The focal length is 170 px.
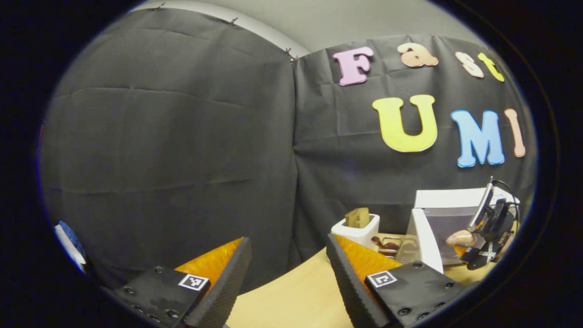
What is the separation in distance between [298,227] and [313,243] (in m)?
0.161

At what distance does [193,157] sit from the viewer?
0.574 m

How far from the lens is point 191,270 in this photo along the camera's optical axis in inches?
2.76

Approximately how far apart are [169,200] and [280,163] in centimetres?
59.8

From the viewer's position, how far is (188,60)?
21.13 inches

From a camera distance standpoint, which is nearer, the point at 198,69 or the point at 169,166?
the point at 169,166

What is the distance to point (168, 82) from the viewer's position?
18.76 inches

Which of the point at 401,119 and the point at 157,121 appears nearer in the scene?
the point at 157,121

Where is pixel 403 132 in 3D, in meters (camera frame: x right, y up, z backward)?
(0.557, 0.176, -0.679)

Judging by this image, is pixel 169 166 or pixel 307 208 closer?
pixel 169 166

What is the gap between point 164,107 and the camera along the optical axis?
18.78 inches

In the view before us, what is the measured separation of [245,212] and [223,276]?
2.274ft

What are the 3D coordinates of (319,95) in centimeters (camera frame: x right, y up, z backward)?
(18.6, 51.7, -101.4)

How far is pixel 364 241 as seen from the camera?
0.443 meters

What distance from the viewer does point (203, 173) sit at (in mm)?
600

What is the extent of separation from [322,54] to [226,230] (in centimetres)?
150.3

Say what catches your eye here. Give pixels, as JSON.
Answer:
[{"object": "table", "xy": [292, 306]}]

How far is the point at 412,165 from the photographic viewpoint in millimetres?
651
